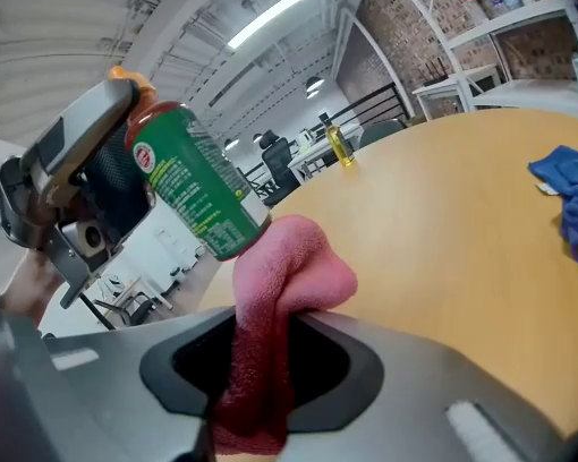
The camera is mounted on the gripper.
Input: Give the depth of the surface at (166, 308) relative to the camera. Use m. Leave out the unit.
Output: 2.35
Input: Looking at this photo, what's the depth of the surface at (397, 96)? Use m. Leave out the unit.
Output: 2.35
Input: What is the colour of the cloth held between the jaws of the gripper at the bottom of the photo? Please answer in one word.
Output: Pink
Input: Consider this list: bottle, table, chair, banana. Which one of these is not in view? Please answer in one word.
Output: Banana
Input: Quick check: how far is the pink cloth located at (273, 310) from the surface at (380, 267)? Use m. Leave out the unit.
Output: 0.17
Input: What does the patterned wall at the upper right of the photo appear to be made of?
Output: The wall appears to be made of brick.
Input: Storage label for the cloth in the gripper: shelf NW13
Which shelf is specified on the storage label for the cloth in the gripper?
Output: The storage label specifies shelf NW13.
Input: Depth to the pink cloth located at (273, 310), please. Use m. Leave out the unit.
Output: 0.09
